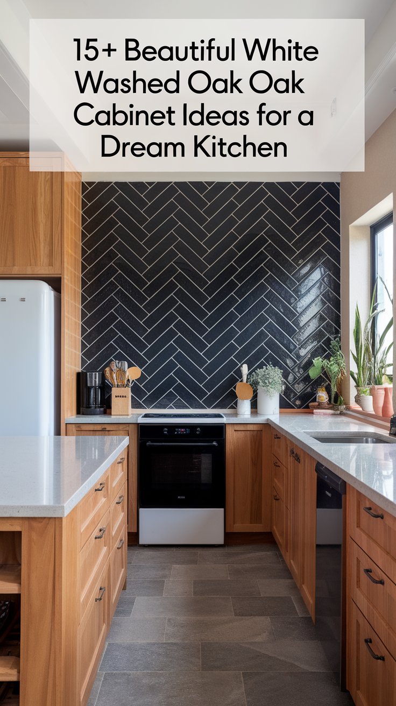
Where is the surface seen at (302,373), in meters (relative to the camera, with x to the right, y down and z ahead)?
(0.84, 0.17, 4.03)

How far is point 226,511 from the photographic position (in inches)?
139

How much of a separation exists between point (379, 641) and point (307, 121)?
3.52 meters

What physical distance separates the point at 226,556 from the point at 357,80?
307cm

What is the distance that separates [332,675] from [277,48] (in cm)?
318

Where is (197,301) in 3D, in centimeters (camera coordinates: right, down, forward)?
(0, -42, 403)

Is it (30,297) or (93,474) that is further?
(30,297)

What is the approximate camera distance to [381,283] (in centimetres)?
366

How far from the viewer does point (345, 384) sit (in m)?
3.92

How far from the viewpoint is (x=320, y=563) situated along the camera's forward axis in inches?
82.9

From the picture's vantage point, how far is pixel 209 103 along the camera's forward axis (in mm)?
3627

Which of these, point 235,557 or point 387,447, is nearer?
point 387,447

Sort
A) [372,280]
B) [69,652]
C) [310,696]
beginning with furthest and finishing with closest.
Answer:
[372,280] → [310,696] → [69,652]

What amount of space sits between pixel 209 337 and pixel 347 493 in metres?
2.34

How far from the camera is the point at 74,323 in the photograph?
3852mm

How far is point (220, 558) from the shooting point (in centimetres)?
328

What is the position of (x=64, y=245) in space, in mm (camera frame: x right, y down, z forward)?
(-927, -751, 3512)

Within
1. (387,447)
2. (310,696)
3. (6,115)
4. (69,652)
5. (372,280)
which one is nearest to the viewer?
(69,652)

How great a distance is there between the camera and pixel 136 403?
158 inches

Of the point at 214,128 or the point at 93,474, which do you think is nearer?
the point at 93,474

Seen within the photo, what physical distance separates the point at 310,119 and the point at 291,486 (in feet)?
8.91

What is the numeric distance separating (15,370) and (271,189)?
241cm

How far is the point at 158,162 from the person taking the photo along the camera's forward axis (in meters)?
3.99
